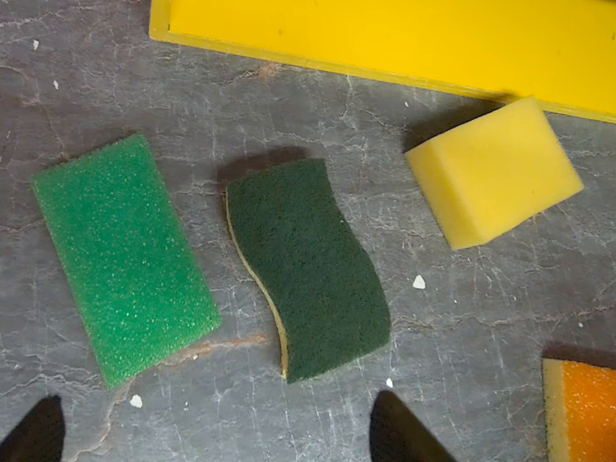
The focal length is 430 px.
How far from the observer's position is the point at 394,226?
12.51 inches

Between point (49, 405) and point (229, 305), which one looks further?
point (229, 305)

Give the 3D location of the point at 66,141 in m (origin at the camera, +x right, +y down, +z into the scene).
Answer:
(-0.146, -0.050, 0.237)

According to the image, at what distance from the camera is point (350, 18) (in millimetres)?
316

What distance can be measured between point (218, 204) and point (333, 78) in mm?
126

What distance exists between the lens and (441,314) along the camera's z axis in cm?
32.1

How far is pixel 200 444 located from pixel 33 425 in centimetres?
18.4

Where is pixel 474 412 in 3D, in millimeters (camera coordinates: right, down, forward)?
(98, 104, 318)

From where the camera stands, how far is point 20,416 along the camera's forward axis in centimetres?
21.2

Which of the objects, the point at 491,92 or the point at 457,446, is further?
the point at 491,92

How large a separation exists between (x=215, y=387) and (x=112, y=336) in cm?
6.8

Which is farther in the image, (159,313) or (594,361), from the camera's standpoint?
(594,361)

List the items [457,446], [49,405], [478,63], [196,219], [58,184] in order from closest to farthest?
[49,405]
[58,184]
[196,219]
[457,446]
[478,63]

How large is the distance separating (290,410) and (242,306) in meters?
0.06

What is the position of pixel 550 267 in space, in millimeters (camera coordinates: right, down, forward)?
(167, 21, 361)

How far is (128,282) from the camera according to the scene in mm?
223

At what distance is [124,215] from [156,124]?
6.6 cm

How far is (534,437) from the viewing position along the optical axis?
333mm

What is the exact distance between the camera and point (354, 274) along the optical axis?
0.895 feet

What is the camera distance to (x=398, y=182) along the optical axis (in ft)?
1.06

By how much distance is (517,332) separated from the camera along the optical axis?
0.34 metres

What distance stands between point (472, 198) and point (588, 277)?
0.12m

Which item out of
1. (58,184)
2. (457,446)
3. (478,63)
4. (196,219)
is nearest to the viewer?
(58,184)
